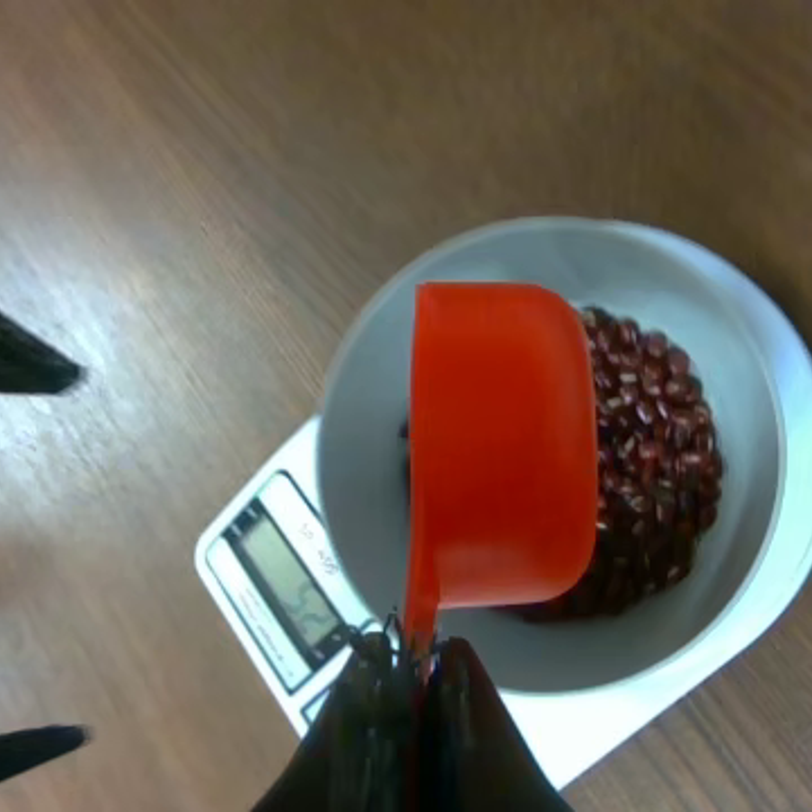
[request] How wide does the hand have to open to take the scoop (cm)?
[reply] Around 3.1 cm
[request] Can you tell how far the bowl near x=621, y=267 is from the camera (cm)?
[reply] Around 19.6 cm
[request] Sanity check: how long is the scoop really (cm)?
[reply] Around 5.5 cm
